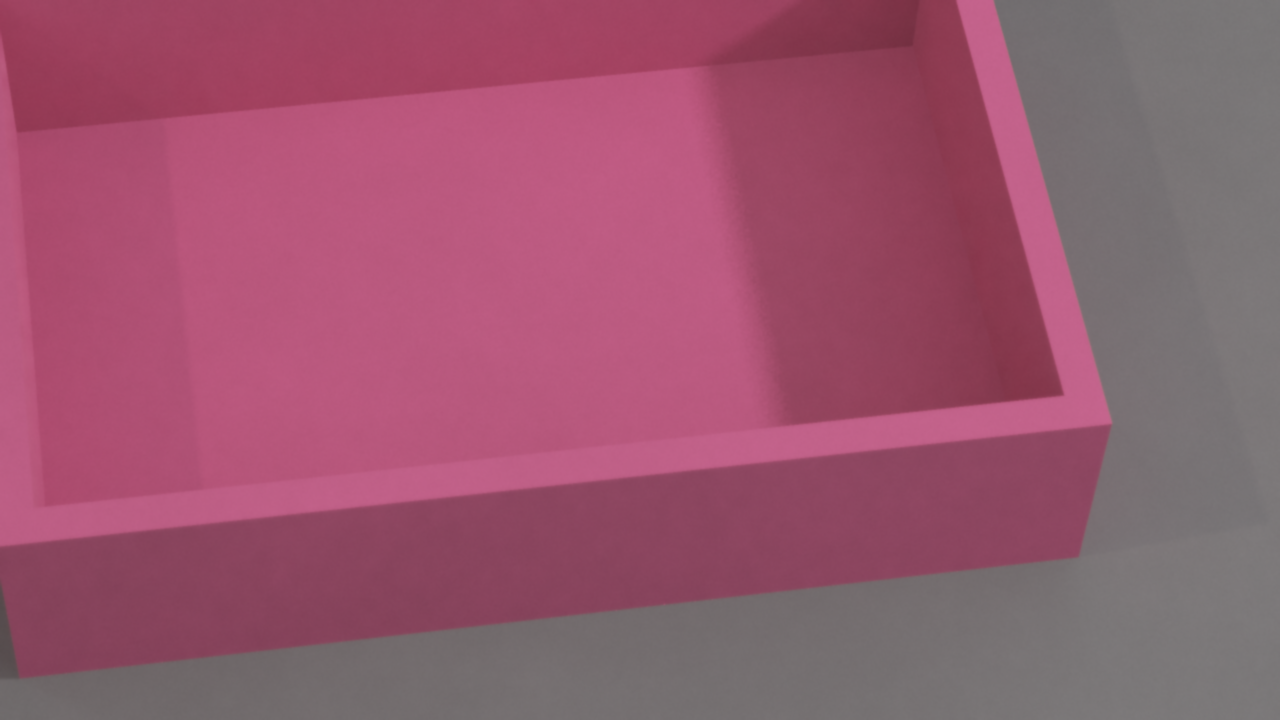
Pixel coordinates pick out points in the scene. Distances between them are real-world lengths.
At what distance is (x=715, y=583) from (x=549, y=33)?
3.88 inches

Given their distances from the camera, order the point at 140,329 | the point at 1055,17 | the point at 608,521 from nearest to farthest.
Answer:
1. the point at 608,521
2. the point at 140,329
3. the point at 1055,17

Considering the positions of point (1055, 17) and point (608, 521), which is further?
point (1055, 17)

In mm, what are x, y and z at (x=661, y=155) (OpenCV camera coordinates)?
(3, -32, 579)

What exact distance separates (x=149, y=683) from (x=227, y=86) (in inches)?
4.06

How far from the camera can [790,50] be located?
0.590m

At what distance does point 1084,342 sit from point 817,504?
0.044 metres

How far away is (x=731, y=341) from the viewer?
0.558 m

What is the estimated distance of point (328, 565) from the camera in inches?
20.12

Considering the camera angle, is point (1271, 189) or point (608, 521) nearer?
point (608, 521)

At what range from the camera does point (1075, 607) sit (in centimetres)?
53.6

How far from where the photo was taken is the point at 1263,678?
0.530 m

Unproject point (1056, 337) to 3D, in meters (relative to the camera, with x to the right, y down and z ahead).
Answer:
(0.059, -0.003, 0.522)

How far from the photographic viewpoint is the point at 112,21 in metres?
0.559

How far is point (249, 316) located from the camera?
0.557 metres

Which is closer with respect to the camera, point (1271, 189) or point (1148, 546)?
point (1148, 546)

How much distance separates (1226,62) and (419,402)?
0.148 meters

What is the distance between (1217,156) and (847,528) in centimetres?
10.5

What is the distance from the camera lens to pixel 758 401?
55.2cm

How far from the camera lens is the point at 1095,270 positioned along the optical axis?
1.878 ft

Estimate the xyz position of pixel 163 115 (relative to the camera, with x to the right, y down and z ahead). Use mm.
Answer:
(-75, -38, 579)

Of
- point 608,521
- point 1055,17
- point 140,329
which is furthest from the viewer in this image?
point 1055,17

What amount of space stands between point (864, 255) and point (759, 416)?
0.035m
